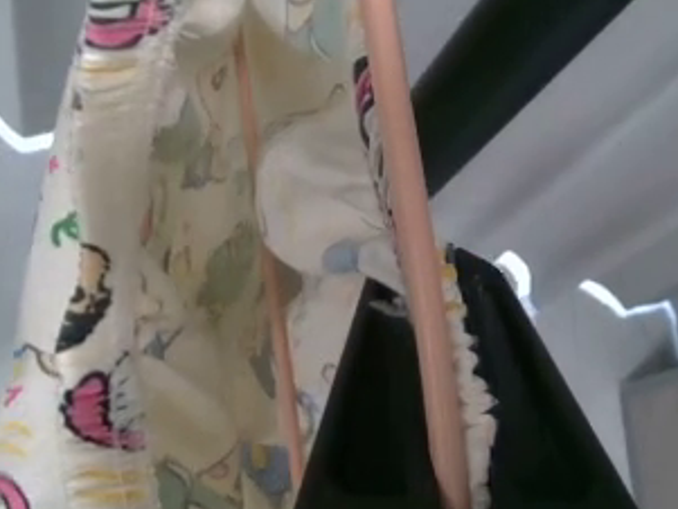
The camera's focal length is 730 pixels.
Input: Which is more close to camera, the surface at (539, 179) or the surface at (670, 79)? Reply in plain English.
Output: Comparing the surface at (539, 179) and the surface at (670, 79), the smaller distance from the camera belongs to the surface at (670, 79).
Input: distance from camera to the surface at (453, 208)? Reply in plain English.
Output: By my estimate, the surface at (453, 208) is 1.29 m from the camera.
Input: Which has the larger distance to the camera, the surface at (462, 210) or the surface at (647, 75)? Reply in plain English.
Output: Given the surface at (462, 210) and the surface at (647, 75), the farther one from the lens is the surface at (462, 210).
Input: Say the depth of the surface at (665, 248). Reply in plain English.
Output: The distance from the camera to the surface at (665, 248) is 1.34 m.
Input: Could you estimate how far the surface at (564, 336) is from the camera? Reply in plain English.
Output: The camera sees the surface at (564, 336) at a depth of 1.50 m.
